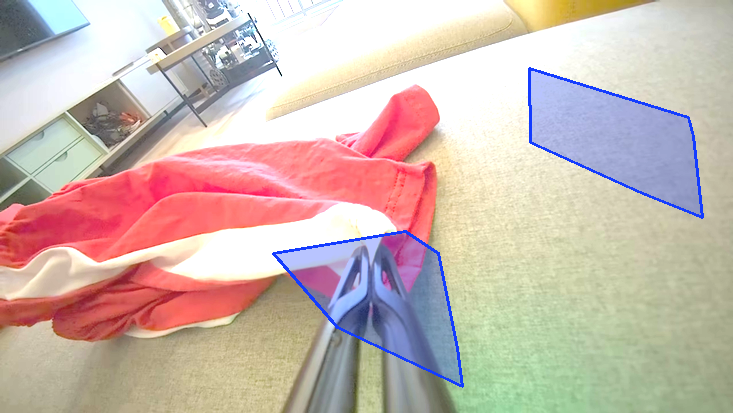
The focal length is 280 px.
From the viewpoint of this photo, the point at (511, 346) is twelve centimetres away.
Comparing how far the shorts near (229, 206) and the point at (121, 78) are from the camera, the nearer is the shorts near (229, 206).
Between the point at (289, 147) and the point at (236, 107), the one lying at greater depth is the point at (236, 107).
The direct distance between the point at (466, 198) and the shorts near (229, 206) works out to fifteen centimetres.
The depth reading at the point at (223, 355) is sixteen centimetres.
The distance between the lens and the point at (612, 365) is ten centimetres.
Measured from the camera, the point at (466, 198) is seventeen centimetres away.
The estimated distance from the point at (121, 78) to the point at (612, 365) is two hundred ninety-five centimetres.
